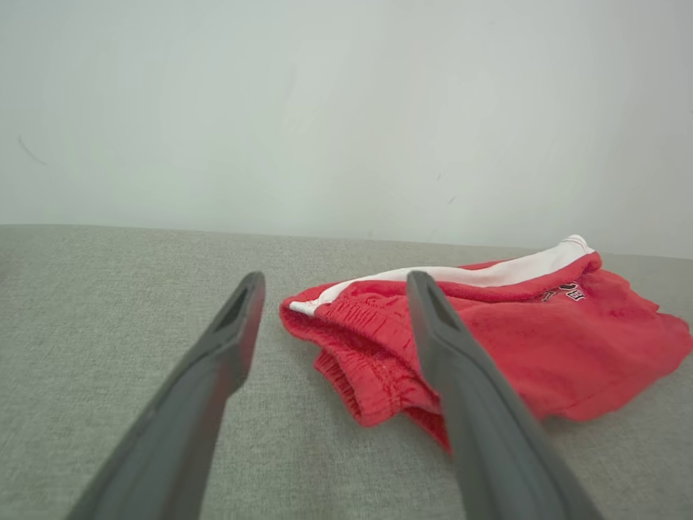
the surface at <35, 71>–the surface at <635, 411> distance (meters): 0.616
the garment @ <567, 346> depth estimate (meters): 0.191
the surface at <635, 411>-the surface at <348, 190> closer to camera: surface at <635, 411>
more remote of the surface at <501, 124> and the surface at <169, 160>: surface at <501, 124>
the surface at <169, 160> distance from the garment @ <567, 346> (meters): 0.452
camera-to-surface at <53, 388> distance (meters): 0.157
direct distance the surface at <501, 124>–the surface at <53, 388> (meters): 0.554
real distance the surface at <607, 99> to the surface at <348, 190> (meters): 0.393
